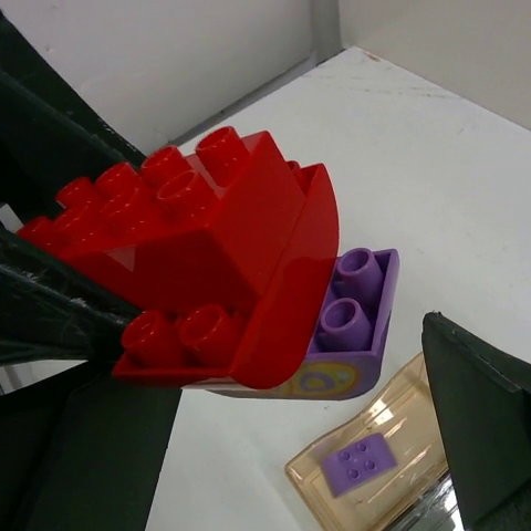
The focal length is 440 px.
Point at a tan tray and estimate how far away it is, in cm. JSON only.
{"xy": [401, 414], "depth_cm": 41.7}
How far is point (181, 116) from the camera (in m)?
0.762
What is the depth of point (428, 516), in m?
0.366
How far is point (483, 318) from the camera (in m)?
0.464
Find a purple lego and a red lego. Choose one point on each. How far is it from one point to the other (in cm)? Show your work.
Purple lego: pixel (364, 459), depth ≈ 38.0 cm
Red lego: pixel (216, 238), depth ≈ 7.4 cm
Difference across the image ≈ 18.1 cm
Depth difference = 38.0 - 7.4 = 30.6 cm
Total distance = √(difference across the image² + depth difference²) = √(18.1² + 30.6²) = 35.6 cm
